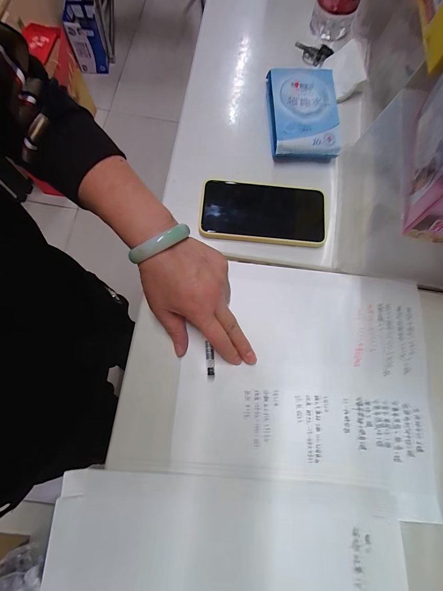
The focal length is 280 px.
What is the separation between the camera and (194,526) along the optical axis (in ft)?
0.903

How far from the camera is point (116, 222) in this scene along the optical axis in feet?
0.879

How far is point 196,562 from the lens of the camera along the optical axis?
0.270 metres

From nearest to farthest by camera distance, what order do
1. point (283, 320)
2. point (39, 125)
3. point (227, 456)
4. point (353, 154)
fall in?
point (39, 125)
point (227, 456)
point (283, 320)
point (353, 154)

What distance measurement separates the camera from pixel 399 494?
28.1 cm

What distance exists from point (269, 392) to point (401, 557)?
18.8cm

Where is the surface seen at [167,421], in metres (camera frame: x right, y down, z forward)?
(-0.058, 0.134, 0.295)

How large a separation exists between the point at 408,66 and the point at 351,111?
0.294ft

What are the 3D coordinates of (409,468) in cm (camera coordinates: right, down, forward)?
(19.6, 18.1, 29.1)

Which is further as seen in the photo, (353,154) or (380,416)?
(353,154)

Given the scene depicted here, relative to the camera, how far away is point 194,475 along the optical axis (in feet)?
0.918

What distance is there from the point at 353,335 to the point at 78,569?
0.363 metres

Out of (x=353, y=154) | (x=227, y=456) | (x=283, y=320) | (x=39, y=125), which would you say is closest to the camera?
(x=39, y=125)

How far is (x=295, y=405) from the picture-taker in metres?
0.304

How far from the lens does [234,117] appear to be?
1.316ft

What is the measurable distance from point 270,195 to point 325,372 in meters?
0.228

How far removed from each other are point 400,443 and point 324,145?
36.7 cm

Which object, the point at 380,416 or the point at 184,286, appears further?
the point at 380,416

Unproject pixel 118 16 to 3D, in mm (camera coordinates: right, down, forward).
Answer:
(-437, -1181, 1179)

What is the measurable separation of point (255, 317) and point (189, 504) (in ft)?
0.669

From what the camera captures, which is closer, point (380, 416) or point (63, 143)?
point (63, 143)

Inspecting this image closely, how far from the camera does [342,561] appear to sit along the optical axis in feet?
0.863

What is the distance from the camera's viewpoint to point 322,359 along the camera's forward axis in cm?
32.1
